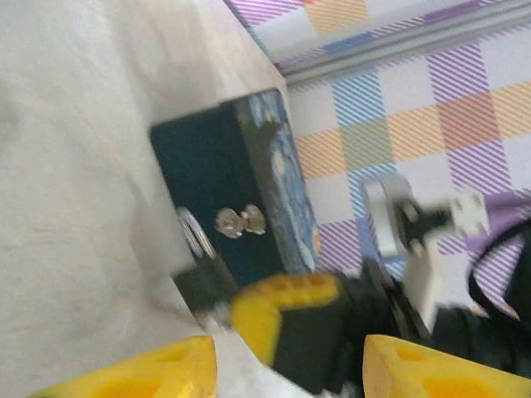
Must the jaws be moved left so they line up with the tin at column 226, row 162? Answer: Yes
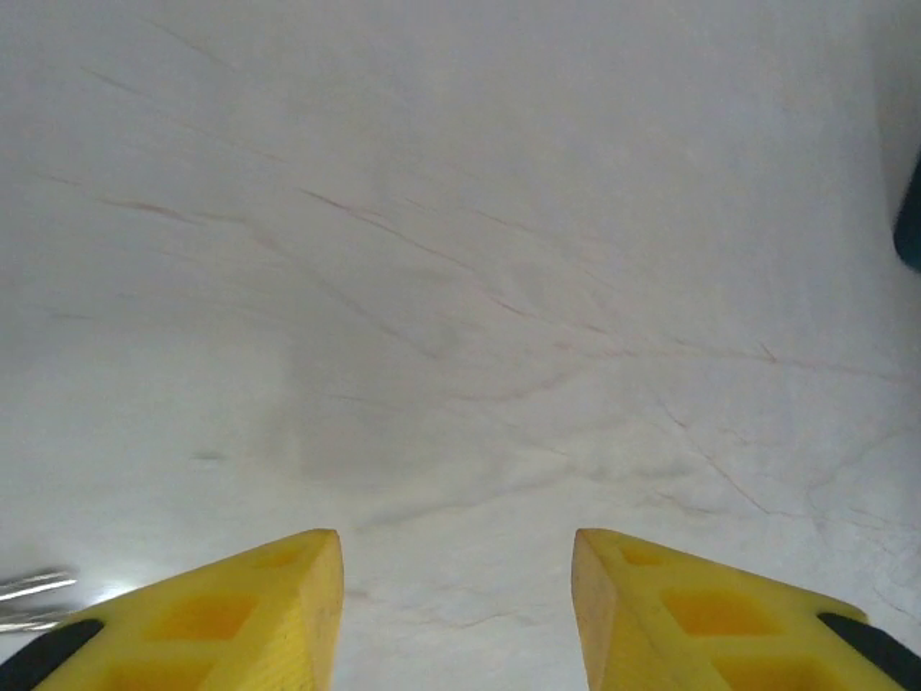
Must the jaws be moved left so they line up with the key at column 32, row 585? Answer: Yes
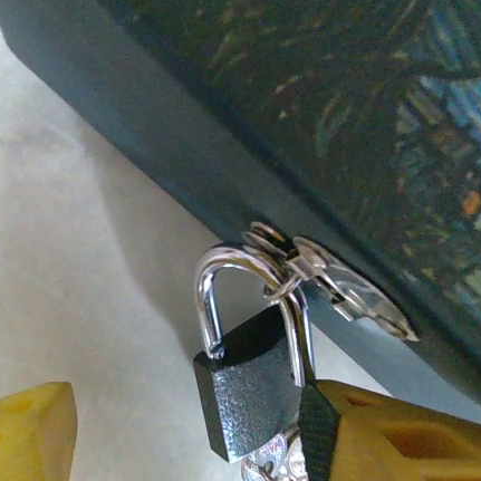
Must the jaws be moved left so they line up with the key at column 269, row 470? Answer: No
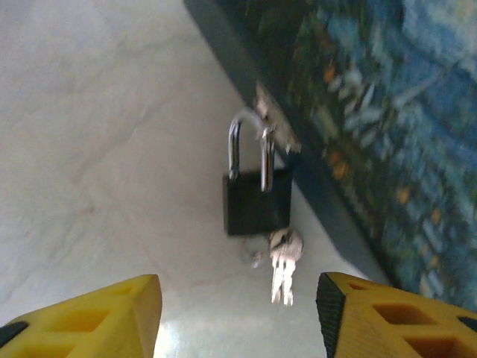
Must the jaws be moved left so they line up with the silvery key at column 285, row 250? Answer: No
